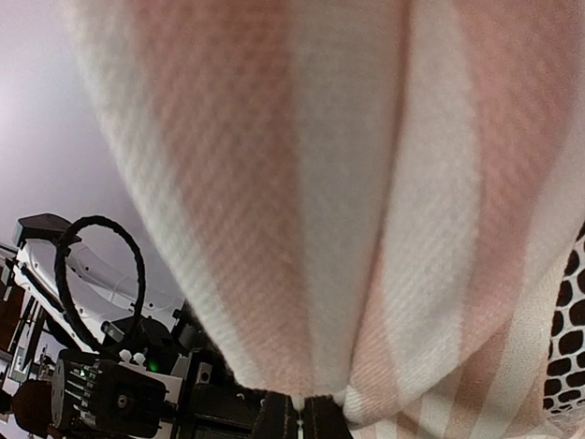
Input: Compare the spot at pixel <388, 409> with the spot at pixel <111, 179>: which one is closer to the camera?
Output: The spot at pixel <388, 409>.
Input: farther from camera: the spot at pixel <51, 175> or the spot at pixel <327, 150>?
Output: The spot at pixel <51, 175>.
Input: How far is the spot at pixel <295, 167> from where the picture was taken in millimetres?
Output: 56 millimetres.
